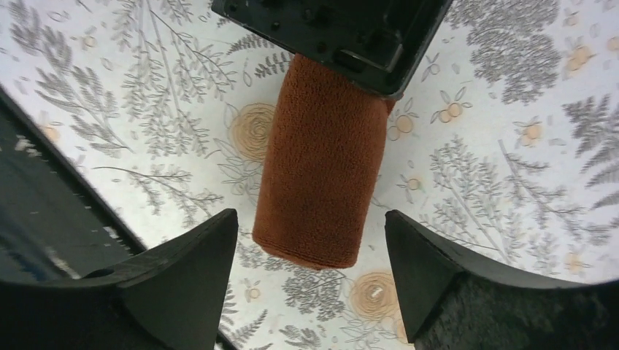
**Question:** Hey, is the rust-brown towel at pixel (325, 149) within 8 centimeters of your fingertips right now?
A. No B. Yes
**Answer:** B. Yes

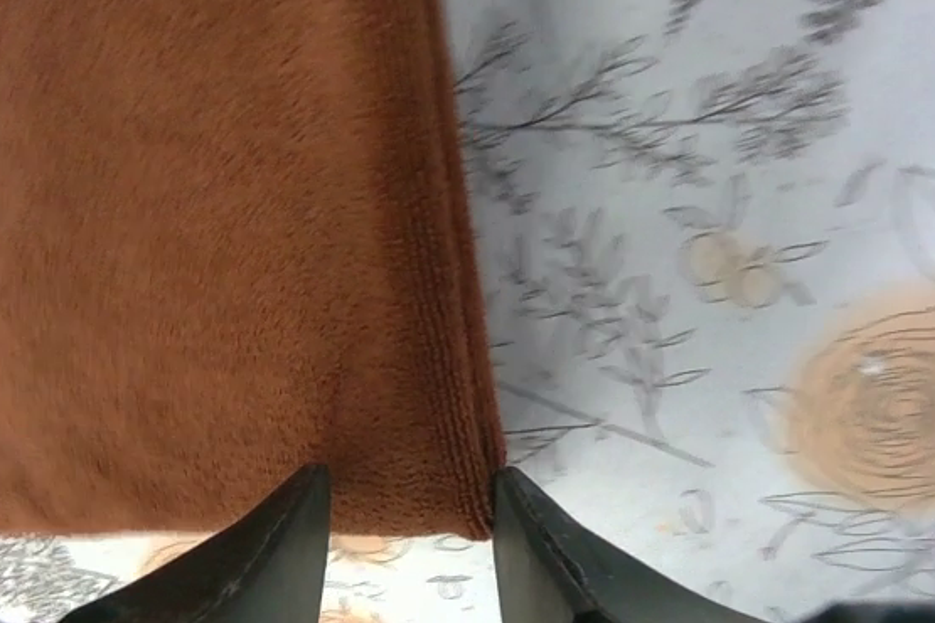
**Question:** Hey, is the rust-brown towel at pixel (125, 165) within 5 centimeters of your fingertips right now?
A. No B. Yes
**Answer:** A. No

